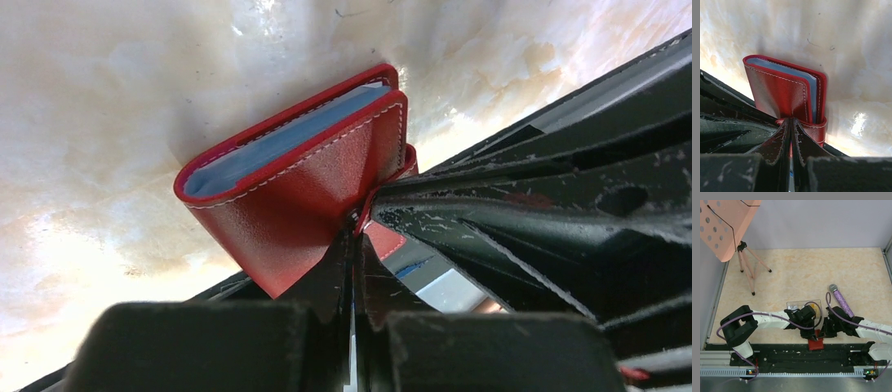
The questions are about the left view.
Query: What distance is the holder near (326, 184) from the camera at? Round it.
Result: About 12 cm.
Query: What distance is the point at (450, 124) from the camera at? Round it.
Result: About 17 cm.
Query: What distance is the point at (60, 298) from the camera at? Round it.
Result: About 11 cm.
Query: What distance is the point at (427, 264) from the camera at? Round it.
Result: About 27 cm.
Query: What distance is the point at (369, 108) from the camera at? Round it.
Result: About 11 cm.
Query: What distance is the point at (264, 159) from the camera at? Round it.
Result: About 10 cm.
